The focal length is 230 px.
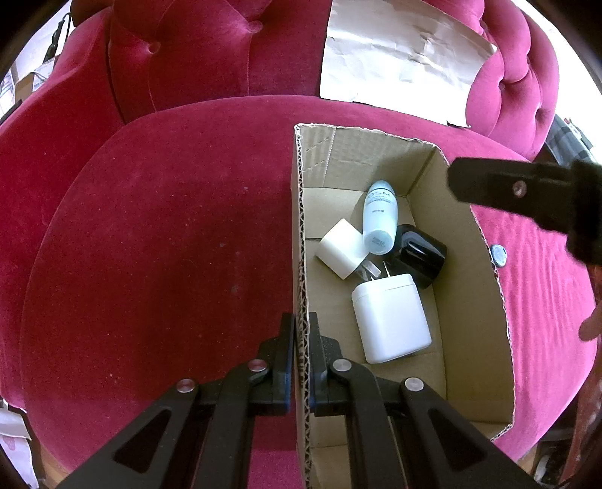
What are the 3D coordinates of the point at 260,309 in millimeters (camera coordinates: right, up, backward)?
(-25, -33, -151)

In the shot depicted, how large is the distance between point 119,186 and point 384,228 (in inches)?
10.99

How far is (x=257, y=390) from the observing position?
6.8 centimetres

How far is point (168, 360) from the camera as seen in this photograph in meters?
0.129

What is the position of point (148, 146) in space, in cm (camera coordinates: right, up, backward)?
(-20.1, 15.3, -23.6)

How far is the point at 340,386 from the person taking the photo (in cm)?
6.9

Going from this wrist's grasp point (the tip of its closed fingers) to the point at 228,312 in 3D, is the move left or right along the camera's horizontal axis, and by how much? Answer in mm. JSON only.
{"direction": "left", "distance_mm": 46}

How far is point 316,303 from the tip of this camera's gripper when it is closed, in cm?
2.4

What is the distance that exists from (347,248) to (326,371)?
8.4cm

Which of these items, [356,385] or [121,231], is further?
[121,231]

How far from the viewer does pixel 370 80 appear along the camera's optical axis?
28.4 cm

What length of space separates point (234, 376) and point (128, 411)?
5.04 inches

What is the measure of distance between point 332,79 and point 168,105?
29.4 centimetres

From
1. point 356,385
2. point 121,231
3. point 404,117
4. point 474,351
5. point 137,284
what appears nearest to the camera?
point 356,385

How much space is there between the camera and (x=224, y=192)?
0.645 ft

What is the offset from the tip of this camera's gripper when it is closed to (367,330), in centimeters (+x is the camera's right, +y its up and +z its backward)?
(4.2, -0.7, 0.1)

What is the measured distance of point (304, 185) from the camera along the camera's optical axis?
192 millimetres

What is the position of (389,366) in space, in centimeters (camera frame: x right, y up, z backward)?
(6.0, -7.0, -13.3)

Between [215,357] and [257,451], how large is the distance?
68 millimetres

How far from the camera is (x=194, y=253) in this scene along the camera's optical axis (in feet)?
0.549

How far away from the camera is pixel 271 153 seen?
22.4 cm

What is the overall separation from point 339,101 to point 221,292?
33.3 centimetres

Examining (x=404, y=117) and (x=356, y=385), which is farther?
(x=404, y=117)

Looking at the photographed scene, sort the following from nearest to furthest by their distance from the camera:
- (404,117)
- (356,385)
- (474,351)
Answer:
(356,385) < (474,351) < (404,117)

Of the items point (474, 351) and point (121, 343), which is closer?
point (474, 351)

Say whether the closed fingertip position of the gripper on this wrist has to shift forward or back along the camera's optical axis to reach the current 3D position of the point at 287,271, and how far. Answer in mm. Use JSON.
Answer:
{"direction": "forward", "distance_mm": 34}

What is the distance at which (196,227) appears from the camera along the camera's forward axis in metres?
0.178
